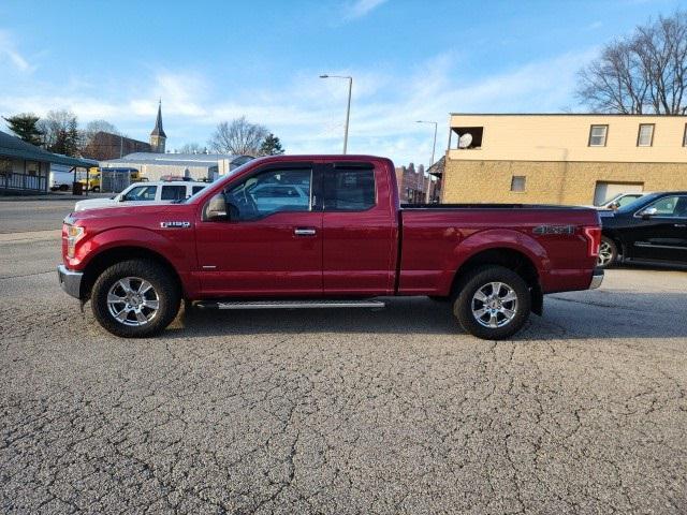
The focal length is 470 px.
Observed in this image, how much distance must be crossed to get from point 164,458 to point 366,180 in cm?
329

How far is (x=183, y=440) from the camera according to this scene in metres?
2.91

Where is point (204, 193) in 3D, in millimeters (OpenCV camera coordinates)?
(-1443, -663, 4840)

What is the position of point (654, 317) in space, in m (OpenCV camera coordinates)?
(4.11, 0.79, 6.17)

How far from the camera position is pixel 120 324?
4.69 metres

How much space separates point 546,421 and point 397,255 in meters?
2.19

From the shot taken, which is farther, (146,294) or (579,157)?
(579,157)

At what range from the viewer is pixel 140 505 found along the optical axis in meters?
2.32

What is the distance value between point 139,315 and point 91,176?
212ft

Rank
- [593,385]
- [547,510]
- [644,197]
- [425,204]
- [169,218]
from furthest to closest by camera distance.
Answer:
[644,197]
[425,204]
[169,218]
[593,385]
[547,510]

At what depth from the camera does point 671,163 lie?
91.1 ft

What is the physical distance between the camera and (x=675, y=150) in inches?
1093

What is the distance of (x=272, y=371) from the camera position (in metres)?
4.00

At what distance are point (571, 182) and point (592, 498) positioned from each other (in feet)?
101

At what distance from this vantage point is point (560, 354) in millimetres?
4641

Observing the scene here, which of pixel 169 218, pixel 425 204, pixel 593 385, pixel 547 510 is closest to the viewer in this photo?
pixel 547 510

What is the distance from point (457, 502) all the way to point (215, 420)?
1653 millimetres

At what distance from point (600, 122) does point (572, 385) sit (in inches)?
1199

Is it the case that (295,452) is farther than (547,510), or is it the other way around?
(295,452)

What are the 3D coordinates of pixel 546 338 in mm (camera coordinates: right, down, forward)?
(2253, 898, 5164)

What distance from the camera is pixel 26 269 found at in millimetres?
8305

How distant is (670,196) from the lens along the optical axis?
31.9 ft

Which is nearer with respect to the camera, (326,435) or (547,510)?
(547,510)
